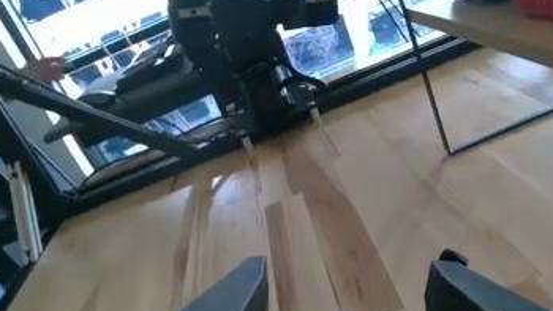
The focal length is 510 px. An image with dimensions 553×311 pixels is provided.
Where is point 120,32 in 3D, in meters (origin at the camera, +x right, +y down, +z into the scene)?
(-0.933, -0.737, 3.187)

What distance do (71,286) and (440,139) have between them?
43.1 cm

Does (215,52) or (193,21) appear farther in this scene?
(215,52)

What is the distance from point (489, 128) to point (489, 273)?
227mm

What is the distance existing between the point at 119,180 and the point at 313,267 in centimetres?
46.3

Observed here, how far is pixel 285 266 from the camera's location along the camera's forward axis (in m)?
0.439

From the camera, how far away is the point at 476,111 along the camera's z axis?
0.570 meters

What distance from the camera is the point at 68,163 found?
2.708ft

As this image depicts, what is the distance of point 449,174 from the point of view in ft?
1.542

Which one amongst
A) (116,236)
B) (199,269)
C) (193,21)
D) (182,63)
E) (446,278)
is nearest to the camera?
(446,278)

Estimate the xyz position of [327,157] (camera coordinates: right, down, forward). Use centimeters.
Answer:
(6.2, 0.3, 61.0)

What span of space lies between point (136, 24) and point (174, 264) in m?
2.893

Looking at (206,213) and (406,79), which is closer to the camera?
(206,213)

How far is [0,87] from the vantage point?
2.291 feet

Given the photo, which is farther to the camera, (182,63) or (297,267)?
(182,63)

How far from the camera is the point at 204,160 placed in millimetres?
775

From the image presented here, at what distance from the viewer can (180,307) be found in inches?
17.48

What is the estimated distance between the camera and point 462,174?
463mm

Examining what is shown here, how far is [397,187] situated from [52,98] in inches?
19.58

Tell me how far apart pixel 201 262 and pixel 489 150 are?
0.298 meters

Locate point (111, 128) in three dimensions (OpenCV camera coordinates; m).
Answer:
(-0.240, -0.038, 0.766)

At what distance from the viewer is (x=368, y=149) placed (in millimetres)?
589

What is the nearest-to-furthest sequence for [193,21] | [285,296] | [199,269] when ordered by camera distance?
[285,296]
[199,269]
[193,21]
